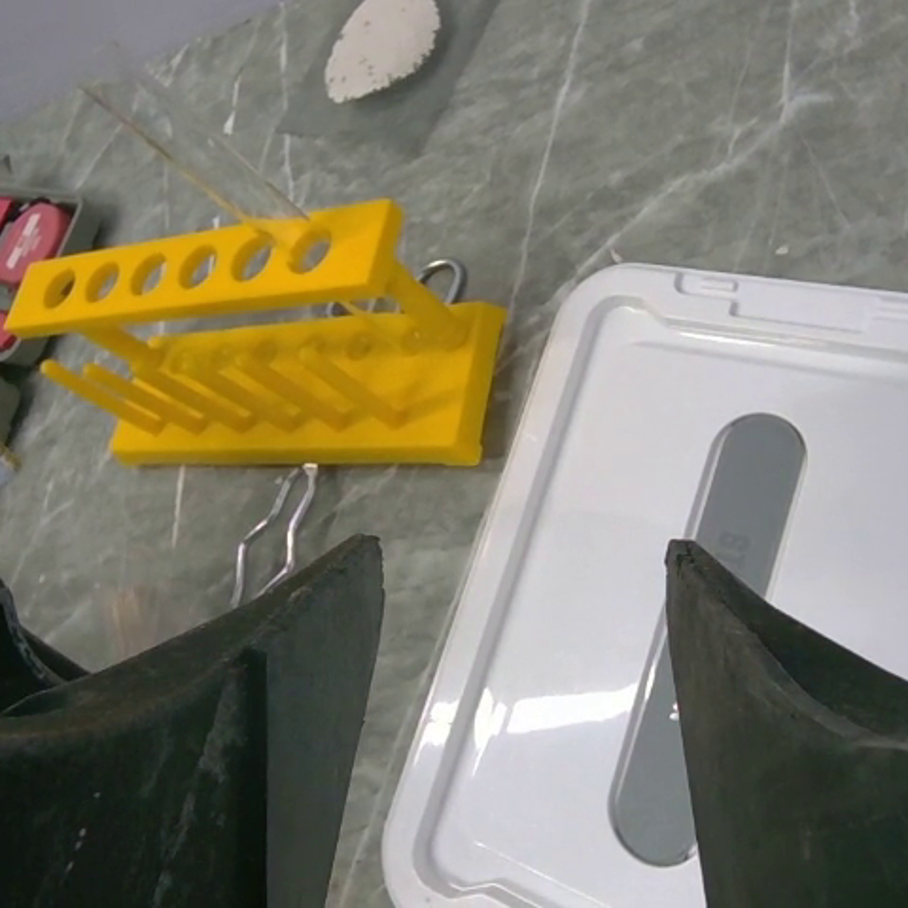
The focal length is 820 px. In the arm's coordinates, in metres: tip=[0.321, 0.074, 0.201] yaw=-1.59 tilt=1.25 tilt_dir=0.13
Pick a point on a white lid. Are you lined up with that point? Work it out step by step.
White lid: at (795, 549)
Going straight down, the gripper lands at: (740, 658)
Error right in the image ≈ 0.026 m
Error up in the image ≈ 0.037 m
Image right, in the arm's axes = (cos(yaw), sin(yaw)) = (cos(-1.59), sin(-1.59)) = (-0.019, -1.000)
Image up, in the arm's axes = (-sin(yaw), cos(yaw)) = (1.000, -0.019)
Move = error right * image right + error up * image up = 0.026 * (-0.019, -1.000) + 0.037 * (1.000, -0.019) = (0.037, -0.027) m
New position = tip + move = (0.321, 0.074) + (0.037, -0.027) = (0.358, 0.047) m
Length of the move = sqrt(0.037^2 + (-0.027)^2) = 0.046 m
Lined up (within 0.02 m)? 0.046 >= 0.02, so no
